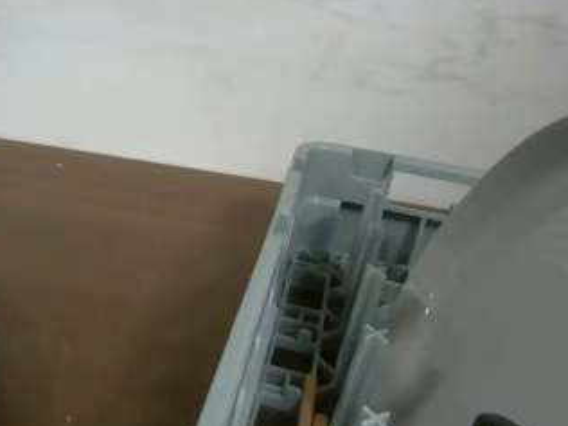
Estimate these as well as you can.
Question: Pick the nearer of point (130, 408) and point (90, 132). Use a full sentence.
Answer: Comparing how far point (130, 408) and point (90, 132) are from the camera, the nearer is point (130, 408).

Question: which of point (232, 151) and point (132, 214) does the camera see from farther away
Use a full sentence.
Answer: Of the pair point (232, 151) and point (132, 214), the one farther out is point (232, 151).

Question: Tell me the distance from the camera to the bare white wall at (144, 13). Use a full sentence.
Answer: The bare white wall at (144, 13) sits 0.573m from the camera.

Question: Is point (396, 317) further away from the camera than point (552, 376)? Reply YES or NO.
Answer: YES.

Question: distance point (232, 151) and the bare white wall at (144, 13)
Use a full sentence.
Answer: The vector from point (232, 151) to the bare white wall at (144, 13) has a length of 0.169m.

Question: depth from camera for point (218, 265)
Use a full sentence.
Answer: From the viewpoint of this photo, point (218, 265) is 0.475m away.

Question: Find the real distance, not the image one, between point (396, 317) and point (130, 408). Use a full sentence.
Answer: A straight line from point (396, 317) to point (130, 408) would be 0.160m long.

